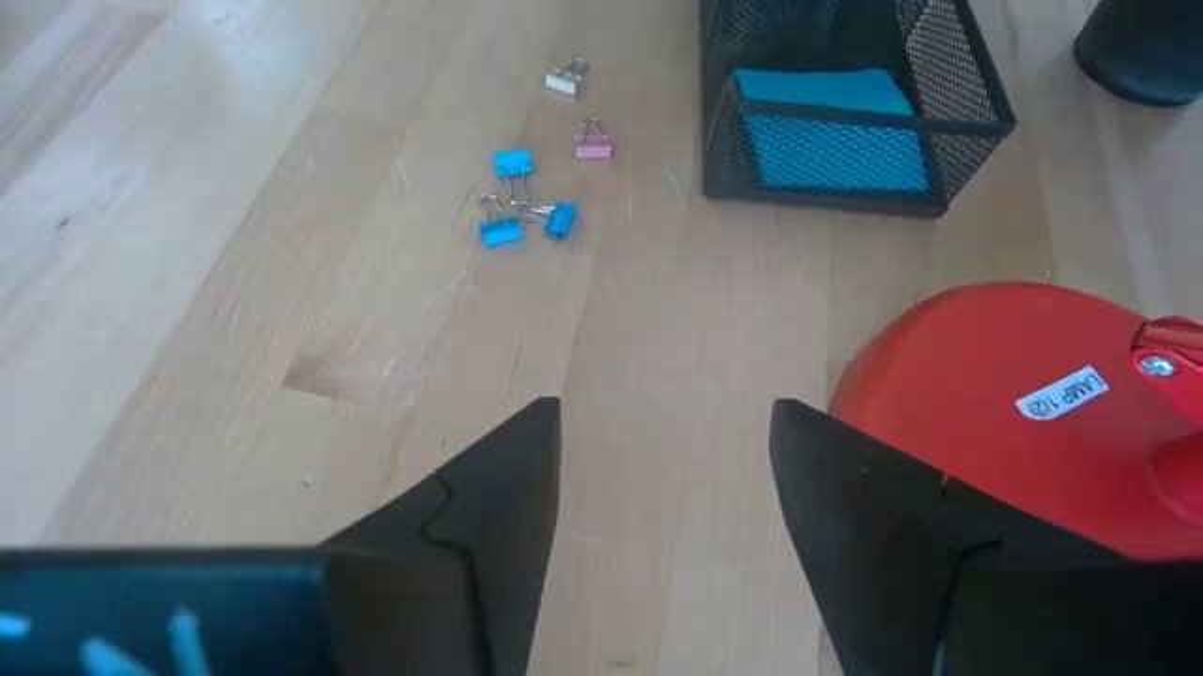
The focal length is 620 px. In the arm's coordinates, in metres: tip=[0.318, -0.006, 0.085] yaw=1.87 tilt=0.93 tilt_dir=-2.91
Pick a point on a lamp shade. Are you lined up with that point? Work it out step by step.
Lamp shade: pixel (1027, 423)
Where the gripper would land, going straight down: (605, 563)
Offset right in the picture ≈ 0.131 m
Offset up in the picture ≈ 0.037 m
Picture right, in the arm's axes = (cos(yaw), sin(yaw)) = (cos(1.87), sin(1.87)) = (-0.295, 0.956)
Picture up, in the arm's axes = (-sin(yaw), cos(yaw)) = (-0.956, -0.295)
Move = offset right × picture right + offset up × picture up = 0.131 × (-0.295, 0.956) + 0.037 × (-0.956, -0.295) = (-0.074, 0.114) m
Goal = tip + move = (0.318, -0.006) + (-0.074, 0.114) = (0.244, 0.108) m
Length of the move = √((-0.074)² + 0.114²) = 0.136 m
Lined up (within 0.02 m)? 0.136 ≥ 0.02, so no
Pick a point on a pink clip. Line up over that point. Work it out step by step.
Pink clip: pixel (593, 139)
Where the gripper would land, going straight down: (605, 563)
Offset right in the picture ≈ -0.006 m
Offset up in the picture ≈ 0.178 m
Picture right, in the arm's axes = (cos(yaw), sin(yaw)) = (cos(1.87), sin(1.87)) = (-0.295, 0.956)
Picture up, in the arm's axes = (-sin(yaw), cos(yaw)) = (-0.956, -0.295)
Move = offset right × picture right + offset up × picture up = -0.006 × (-0.295, 0.956) + 0.178 × (-0.956, -0.295) = (-0.168, -0.058) m
Goal = tip + move = (0.318, -0.006) + (-0.168, -0.058) = (0.150, -0.064) m
Length of the move = √((-0.168)² + (-0.058)²) = 0.178 m
Lined up before the move (within 0.02 m)? 0.178 ≥ 0.02, so no
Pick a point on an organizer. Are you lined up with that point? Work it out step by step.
Organizer: pixel (848, 113)
Where the gripper would land, going straight down: (605, 563)
Offset right in the picture ≈ 0.085 m
Offset up in the picture ≈ 0.146 m
Picture right, in the arm's axes = (cos(yaw), sin(yaw)) = (cos(1.87), sin(1.87)) = (-0.295, 0.956)
Picture up, in the arm's axes = (-sin(yaw), cos(yaw)) = (-0.956, -0.295)
Move = offset right × picture right + offset up × picture up = 0.085 × (-0.295, 0.956) + 0.146 × (-0.956, -0.295) = (-0.165, 0.038) m
Goal = tip + move = (0.318, -0.006) + (-0.165, 0.038) = (0.153, 0.032) m
Length of the move = √((-0.165)² + 0.038²) = 0.169 m
Lined up (within 0.02 m)? 0.169 ≥ 0.02, so no
